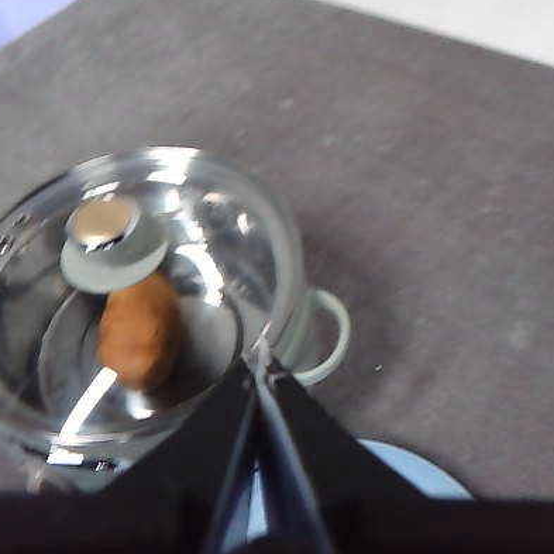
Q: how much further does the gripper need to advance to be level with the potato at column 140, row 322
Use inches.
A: ~11.0 inches
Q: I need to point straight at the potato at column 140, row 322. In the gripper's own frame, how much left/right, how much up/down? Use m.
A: 0.082 meters to the left and 0.136 meters down
